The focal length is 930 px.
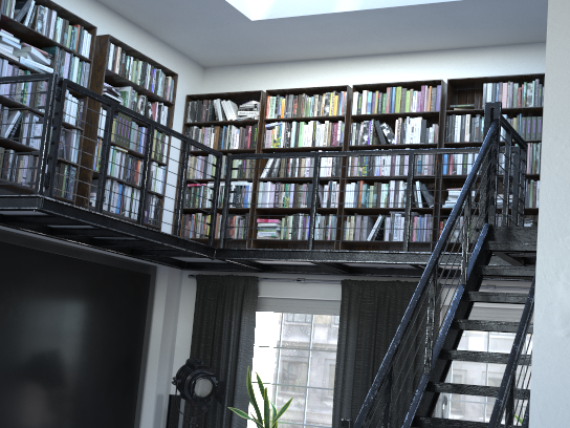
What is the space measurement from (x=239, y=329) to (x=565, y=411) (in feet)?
19.5

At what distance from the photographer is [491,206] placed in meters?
5.85

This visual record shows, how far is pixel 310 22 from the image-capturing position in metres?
8.10

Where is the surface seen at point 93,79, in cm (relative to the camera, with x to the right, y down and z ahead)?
(-157, -111, 775)

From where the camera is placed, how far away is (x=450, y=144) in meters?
7.97

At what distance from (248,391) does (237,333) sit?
595mm

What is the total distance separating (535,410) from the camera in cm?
302

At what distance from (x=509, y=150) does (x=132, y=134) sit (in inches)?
131

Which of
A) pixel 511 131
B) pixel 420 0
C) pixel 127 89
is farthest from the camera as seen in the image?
pixel 127 89

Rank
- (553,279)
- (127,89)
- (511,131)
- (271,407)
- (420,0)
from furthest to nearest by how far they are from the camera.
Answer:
(271,407) > (127,89) > (420,0) > (511,131) > (553,279)

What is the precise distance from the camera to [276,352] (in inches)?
347

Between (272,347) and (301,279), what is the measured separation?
75 cm

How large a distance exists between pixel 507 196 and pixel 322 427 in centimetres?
314

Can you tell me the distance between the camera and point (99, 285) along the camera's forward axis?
8.31 metres

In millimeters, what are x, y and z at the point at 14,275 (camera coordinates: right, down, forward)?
(-2121, 482, 7381)

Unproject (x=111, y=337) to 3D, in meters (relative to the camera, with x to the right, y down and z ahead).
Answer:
(-1.57, 1.11, 8.46)

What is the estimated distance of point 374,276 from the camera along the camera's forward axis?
8.33 meters

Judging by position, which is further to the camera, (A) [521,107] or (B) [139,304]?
(B) [139,304]

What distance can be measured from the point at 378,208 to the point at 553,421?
5.19 m

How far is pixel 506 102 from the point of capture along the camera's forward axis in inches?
307

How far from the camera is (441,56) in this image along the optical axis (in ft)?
27.7

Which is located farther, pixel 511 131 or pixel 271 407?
pixel 271 407
